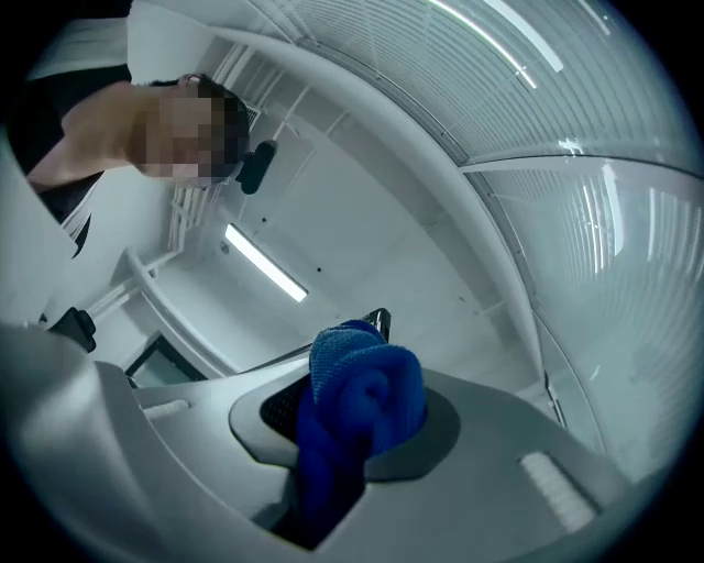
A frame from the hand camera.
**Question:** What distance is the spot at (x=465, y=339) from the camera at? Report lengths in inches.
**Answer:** It's about 85.3in away.

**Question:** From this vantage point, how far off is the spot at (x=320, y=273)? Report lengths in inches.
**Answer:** Looks like 86.9in.

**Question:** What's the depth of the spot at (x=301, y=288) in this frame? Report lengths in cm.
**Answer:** The spot at (x=301, y=288) sits about 170.6cm away.

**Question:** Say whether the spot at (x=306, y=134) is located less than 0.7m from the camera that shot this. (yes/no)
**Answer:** No

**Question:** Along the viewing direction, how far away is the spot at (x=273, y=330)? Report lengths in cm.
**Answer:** Estimated at 257.4cm.

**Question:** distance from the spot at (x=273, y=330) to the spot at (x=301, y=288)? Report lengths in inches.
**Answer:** 55.6in

